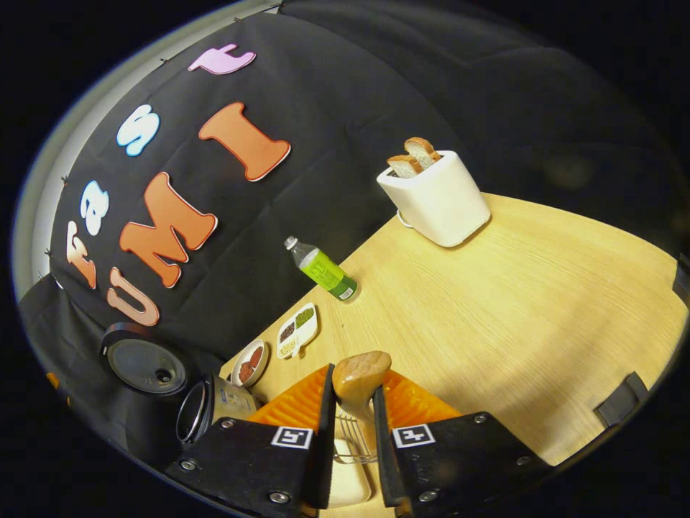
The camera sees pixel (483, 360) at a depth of 19 centimeters.
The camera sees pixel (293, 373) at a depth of 45 centimeters.
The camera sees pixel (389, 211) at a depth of 71 centimeters.
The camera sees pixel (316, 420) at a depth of 8 centimeters.
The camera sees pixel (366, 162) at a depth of 64 centimeters.
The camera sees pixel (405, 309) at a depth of 37 centimeters.
